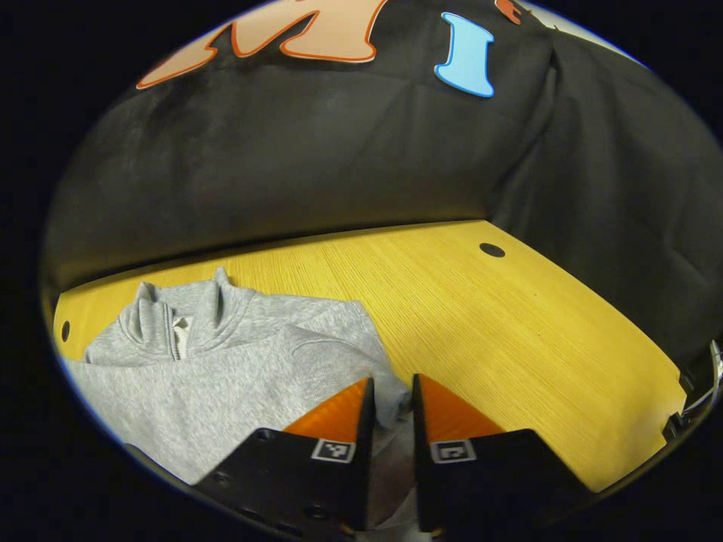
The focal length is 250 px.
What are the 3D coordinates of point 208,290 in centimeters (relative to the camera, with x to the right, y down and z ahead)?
(-16.1, 2.2, 21.4)

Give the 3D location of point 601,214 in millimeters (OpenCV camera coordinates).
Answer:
(505, -150, 308)

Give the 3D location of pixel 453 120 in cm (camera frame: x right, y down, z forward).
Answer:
(13.4, -27.7, 29.4)

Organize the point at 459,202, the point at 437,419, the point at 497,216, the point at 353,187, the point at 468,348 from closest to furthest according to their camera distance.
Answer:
the point at 437,419
the point at 468,348
the point at 353,187
the point at 459,202
the point at 497,216

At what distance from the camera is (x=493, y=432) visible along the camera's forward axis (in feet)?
0.206

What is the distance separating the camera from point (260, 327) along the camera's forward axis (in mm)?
197

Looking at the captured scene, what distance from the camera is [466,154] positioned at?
0.344 metres

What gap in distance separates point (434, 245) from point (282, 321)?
28.2 centimetres

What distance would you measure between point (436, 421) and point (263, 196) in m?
0.308

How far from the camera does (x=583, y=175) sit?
1.061 ft

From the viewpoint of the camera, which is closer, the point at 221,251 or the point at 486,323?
the point at 486,323

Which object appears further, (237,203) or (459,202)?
(459,202)

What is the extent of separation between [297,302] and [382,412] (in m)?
0.147

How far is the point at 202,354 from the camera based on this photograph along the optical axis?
0.539ft

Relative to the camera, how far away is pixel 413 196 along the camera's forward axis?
1.207 feet

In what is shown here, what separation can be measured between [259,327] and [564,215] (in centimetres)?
64.2

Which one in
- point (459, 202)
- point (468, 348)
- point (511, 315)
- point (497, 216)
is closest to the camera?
point (468, 348)

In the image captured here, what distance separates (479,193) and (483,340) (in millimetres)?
338

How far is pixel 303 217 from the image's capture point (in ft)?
1.050

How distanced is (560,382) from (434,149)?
40.6 cm

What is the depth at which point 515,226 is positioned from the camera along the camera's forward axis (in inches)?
19.89

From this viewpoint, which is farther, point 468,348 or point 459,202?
point 459,202

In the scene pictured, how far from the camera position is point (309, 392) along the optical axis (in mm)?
141
